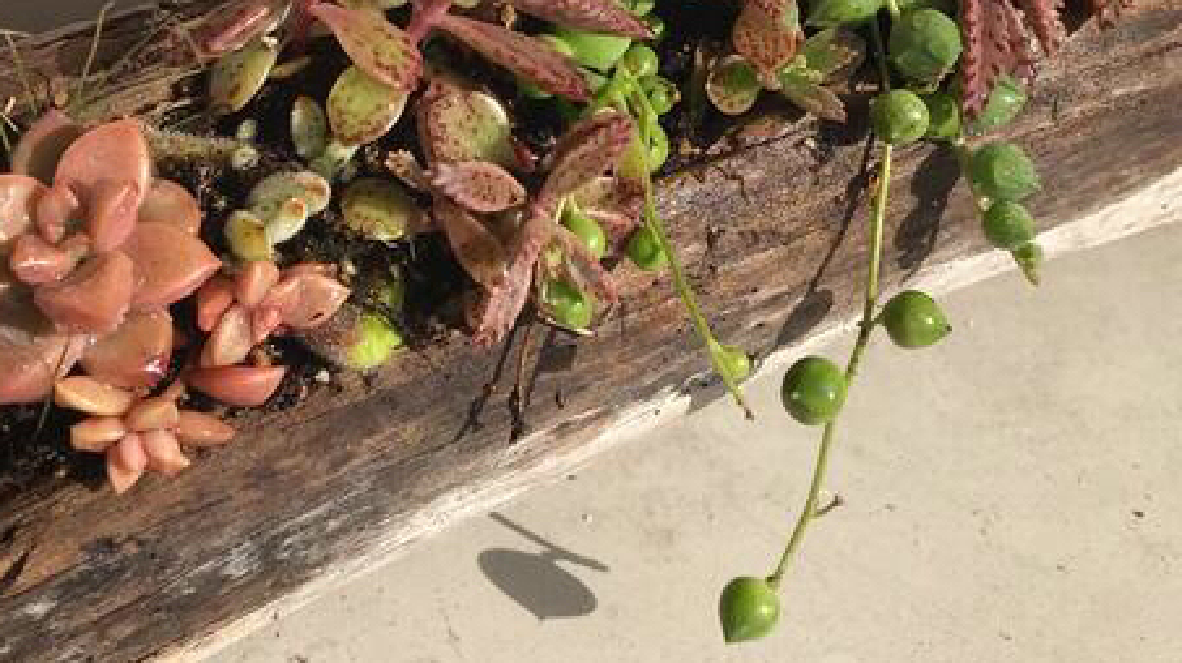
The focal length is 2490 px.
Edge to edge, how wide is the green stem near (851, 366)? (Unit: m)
0.002 m
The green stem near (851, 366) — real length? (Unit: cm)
8.6 cm
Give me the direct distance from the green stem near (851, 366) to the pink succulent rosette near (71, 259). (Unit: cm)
14.9 cm
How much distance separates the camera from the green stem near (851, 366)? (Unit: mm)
475 mm
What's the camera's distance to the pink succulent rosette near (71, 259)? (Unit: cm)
42.6 cm
